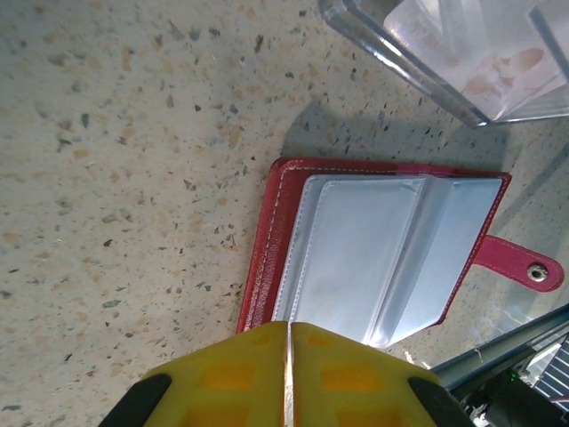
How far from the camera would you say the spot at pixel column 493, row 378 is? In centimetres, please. That's 37.8 centimetres.
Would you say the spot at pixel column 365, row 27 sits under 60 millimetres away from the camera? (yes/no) No
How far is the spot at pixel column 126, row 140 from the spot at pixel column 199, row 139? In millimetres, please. Close to 18 millimetres.
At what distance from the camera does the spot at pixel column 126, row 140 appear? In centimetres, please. Somewhere near 8.2 centimetres.
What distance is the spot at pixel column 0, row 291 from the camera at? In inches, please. I'd estimate 3.2 inches.
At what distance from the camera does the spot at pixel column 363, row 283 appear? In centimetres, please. Looks like 14.8 centimetres.
